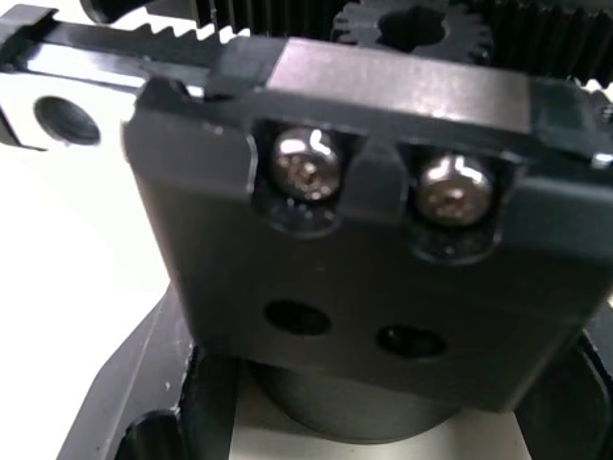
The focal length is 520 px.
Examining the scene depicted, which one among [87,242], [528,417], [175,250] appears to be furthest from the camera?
[87,242]

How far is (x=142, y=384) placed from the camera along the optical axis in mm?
61

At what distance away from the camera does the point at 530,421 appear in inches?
2.80

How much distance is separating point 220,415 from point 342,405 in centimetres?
1.6

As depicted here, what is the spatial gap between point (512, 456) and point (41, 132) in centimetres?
8.2

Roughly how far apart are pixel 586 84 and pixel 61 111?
60 millimetres

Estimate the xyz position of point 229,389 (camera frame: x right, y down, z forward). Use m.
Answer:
(-0.011, 0.022, 0.073)

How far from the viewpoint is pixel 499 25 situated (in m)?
0.06

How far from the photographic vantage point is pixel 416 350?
0.166ft

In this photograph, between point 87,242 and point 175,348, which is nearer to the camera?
point 175,348

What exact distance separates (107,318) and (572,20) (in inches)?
3.28

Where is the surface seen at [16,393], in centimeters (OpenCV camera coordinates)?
(-4.6, 2.6, 8.3)

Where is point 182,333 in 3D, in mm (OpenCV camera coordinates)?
(-16, 13, 66)

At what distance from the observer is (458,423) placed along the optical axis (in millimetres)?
86

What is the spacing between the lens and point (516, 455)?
0.08 m

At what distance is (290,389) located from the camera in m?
0.07

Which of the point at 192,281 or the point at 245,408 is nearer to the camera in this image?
the point at 192,281

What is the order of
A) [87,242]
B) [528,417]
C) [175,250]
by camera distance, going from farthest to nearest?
[87,242]
[528,417]
[175,250]

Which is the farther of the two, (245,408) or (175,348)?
(245,408)

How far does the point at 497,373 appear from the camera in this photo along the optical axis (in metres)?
0.05

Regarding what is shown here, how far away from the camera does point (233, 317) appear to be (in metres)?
0.05

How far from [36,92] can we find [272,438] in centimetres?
6.1

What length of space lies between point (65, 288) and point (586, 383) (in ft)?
0.28
